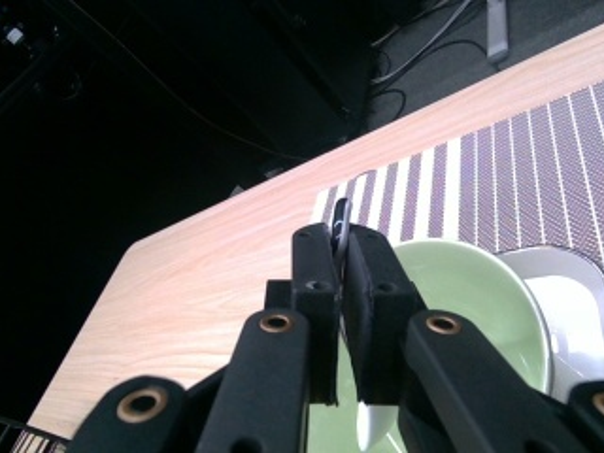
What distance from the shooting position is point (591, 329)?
0.627 ft

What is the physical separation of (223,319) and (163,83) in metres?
1.33

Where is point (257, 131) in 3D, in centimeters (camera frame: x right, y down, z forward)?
(-18.5, -39.5, 170.1)

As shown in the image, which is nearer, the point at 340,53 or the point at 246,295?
the point at 246,295

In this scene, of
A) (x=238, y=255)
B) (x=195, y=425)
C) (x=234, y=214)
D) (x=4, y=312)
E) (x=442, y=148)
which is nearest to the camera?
(x=195, y=425)

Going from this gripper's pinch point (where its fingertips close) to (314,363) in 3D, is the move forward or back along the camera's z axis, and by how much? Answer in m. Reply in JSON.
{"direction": "back", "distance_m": 0.035}

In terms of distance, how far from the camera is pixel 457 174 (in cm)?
31.1

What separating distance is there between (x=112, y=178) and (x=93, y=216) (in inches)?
6.38

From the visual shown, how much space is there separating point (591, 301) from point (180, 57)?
1511mm

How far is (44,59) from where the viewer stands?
1.25m

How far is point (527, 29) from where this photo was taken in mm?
1553

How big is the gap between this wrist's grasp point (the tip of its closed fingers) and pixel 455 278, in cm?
10.7

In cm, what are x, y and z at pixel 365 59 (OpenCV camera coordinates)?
(30.7, -81.3, 199.9)

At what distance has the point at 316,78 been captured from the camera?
1.60 m

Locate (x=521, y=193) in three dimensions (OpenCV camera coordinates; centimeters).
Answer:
(14.0, -2.1, 26.4)

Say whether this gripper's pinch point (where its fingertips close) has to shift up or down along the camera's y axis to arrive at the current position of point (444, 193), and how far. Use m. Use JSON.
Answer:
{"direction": "up", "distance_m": 0.031}

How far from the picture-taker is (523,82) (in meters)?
0.33

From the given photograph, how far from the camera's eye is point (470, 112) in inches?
13.54

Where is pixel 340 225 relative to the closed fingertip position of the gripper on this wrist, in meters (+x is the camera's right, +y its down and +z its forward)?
(0.004, -0.007, 0.004)

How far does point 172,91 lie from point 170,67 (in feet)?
0.31

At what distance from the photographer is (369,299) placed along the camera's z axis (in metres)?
0.08

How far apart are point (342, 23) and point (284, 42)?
0.53m

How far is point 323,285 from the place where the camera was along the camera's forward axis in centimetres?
7.8

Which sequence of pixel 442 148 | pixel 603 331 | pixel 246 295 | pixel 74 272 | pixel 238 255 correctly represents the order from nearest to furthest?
pixel 603 331
pixel 442 148
pixel 246 295
pixel 238 255
pixel 74 272

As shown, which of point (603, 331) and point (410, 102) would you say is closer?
point (603, 331)

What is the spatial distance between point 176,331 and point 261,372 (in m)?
0.43
